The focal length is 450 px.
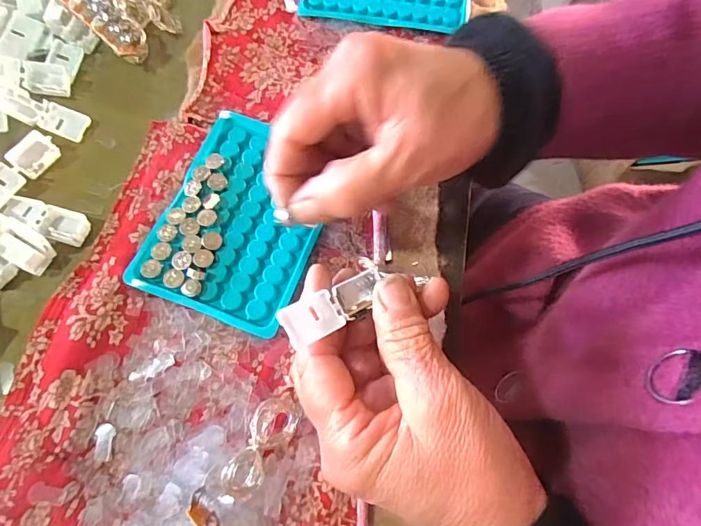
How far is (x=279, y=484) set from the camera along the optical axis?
230 mm

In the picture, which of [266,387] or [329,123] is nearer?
[329,123]

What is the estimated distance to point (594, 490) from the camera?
207mm

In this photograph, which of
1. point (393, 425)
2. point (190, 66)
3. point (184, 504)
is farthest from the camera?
point (190, 66)

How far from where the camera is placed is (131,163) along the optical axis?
0.982ft

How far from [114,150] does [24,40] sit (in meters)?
0.11

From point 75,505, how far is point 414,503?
0.549 feet

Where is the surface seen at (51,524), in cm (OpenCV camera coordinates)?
(-14.4, 12.6, 21.6)

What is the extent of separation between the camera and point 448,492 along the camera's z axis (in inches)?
6.74

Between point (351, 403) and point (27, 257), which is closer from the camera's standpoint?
point (351, 403)

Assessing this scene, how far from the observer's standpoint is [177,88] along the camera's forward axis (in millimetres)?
324

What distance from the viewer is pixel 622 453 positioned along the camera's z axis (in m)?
0.21

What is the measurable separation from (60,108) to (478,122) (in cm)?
27.7

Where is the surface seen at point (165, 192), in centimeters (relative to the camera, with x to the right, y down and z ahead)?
(-11.8, -4.5, 28.7)

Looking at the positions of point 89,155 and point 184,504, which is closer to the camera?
point 184,504

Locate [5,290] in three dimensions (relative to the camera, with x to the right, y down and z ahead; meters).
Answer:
(-0.203, 0.016, 0.265)

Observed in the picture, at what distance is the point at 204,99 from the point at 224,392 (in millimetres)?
199

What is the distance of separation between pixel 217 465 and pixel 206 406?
1.21 inches

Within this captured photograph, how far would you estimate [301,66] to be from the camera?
333mm

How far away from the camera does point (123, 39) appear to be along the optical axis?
0.31 metres

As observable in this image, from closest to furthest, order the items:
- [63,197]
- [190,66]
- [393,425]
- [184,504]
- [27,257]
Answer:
1. [393,425]
2. [184,504]
3. [27,257]
4. [63,197]
5. [190,66]

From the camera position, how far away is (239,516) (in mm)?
222

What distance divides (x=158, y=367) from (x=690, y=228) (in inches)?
10.51
